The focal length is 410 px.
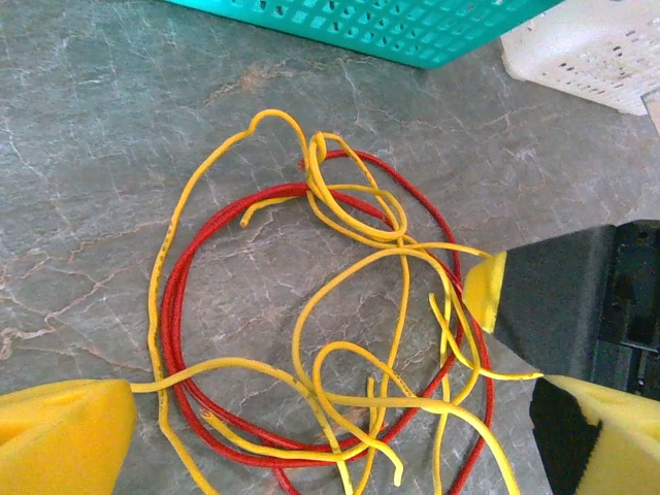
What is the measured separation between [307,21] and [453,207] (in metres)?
0.132

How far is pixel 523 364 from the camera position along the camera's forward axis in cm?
22.9

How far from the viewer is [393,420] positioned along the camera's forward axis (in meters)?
0.182

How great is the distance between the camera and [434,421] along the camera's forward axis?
192 mm

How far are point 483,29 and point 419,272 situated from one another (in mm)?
138

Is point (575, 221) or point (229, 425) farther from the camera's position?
point (575, 221)

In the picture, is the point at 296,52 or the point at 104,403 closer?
the point at 104,403

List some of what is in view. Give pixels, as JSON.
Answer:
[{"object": "red cable", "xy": [175, 299]}]

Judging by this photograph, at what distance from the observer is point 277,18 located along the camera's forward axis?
20.6 centimetres

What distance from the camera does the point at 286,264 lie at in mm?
182

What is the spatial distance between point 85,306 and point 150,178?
0.056m

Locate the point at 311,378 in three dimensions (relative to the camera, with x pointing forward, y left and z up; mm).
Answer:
(160, 5, -52)

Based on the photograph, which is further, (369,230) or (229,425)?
(369,230)

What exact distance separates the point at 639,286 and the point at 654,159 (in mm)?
356

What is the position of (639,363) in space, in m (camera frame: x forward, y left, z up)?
(0.132, -0.104, -0.038)

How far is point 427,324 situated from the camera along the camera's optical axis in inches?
8.16

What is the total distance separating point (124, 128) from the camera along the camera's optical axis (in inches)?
6.62

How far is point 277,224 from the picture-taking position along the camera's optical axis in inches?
7.35
